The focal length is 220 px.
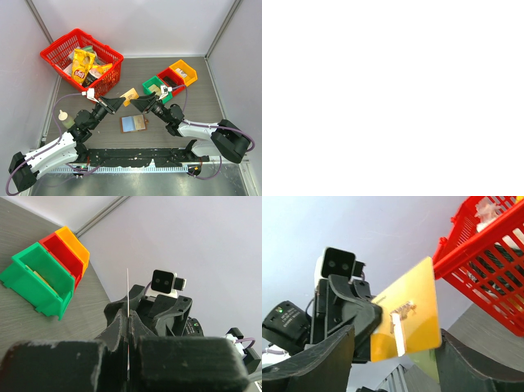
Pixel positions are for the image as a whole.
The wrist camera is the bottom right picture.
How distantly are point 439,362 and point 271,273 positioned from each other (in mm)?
692

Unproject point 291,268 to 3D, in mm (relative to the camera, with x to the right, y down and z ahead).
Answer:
(-313, -77, 686)

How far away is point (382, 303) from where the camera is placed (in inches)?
7.20

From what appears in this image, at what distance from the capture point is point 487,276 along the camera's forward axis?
356mm

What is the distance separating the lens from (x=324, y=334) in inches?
9.73

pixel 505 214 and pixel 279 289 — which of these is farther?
pixel 279 289

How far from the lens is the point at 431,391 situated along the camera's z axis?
52.9 centimetres

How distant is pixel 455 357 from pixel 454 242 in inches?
17.82

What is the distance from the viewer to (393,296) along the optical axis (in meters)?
0.169

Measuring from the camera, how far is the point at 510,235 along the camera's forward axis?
11.67 inches

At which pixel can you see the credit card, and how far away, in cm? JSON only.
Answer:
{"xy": [406, 315], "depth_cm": 14.9}

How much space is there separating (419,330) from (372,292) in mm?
591

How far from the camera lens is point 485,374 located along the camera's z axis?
6.9 cm

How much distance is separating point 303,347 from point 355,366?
500 mm

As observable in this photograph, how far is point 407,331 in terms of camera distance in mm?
144

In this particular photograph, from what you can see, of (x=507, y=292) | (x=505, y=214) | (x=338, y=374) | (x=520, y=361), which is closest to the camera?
(x=338, y=374)

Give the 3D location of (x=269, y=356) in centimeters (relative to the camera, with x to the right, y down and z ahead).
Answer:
(-26.7, 13.6, 46.9)

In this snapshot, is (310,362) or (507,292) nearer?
(310,362)
